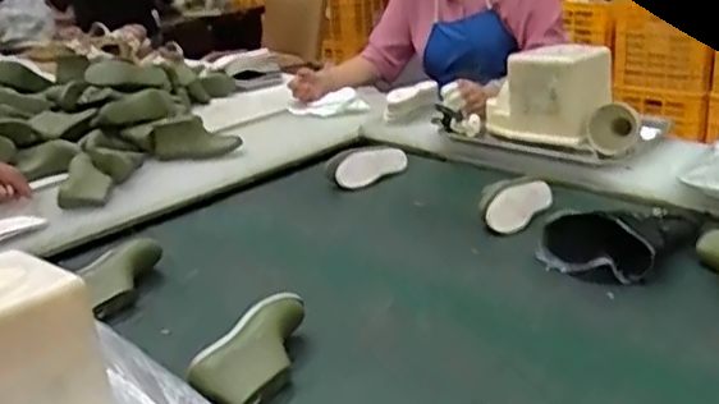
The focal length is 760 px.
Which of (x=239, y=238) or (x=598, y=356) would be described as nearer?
(x=598, y=356)

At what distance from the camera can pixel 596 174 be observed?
1.353 meters

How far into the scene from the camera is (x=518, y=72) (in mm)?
1438

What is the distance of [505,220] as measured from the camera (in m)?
1.200

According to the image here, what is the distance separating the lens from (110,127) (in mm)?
1566

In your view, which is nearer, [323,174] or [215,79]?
[323,174]

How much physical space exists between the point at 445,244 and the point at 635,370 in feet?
1.311

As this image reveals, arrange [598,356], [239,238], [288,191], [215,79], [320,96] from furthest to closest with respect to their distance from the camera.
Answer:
[215,79] > [320,96] > [288,191] > [239,238] > [598,356]

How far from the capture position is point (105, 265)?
108.8 centimetres

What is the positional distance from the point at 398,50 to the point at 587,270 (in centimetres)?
120.7

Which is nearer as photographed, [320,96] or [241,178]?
[241,178]

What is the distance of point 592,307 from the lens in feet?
3.173

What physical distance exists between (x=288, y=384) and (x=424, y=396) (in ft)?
0.521

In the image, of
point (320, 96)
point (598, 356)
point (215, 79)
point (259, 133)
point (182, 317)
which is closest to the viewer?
point (598, 356)

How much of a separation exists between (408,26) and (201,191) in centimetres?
92.7

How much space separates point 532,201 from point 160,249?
0.599 m

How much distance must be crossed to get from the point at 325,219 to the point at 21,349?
0.666 meters

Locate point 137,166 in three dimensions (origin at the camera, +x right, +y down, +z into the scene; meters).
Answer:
(-0.449, -0.071, 1.528)

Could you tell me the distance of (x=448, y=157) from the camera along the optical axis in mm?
1574

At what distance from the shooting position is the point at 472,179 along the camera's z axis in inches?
59.38

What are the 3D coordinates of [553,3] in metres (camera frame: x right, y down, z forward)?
(0.463, -0.476, 1.807)

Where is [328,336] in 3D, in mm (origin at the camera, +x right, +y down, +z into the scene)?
(-38, 163, 916)

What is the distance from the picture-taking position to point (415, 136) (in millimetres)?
1612
